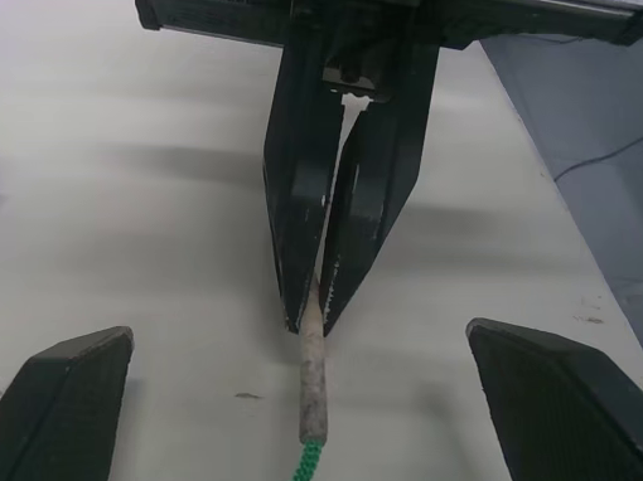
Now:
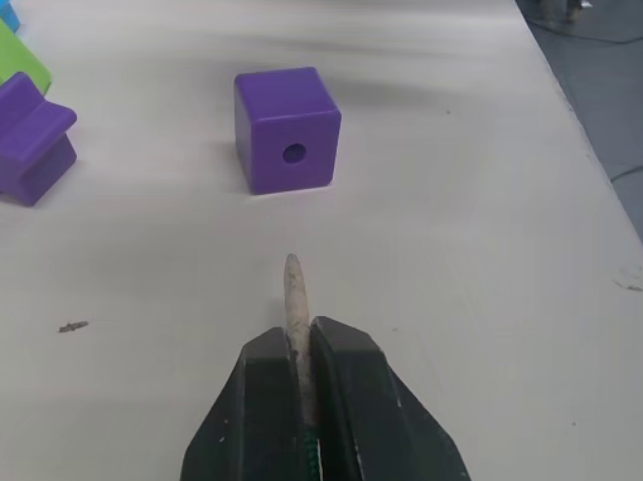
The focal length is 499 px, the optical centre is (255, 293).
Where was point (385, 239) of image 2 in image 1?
hidden
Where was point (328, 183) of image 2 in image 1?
hidden
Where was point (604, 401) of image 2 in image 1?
hidden
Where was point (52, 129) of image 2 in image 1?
out of view
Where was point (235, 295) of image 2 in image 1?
[169, 351]
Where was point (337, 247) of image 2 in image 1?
hidden
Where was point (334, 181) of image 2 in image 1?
hidden
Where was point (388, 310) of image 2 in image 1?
[338, 360]
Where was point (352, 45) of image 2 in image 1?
hidden
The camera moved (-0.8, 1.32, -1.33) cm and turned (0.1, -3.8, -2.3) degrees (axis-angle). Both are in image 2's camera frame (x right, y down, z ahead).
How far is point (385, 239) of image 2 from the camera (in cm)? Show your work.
In image 1: hidden, so can't triangulate
Estimated depth ≈ 15.2 cm
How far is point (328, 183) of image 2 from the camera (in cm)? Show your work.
In image 1: hidden, so can't triangulate
Estimated depth ≈ 16.8 cm
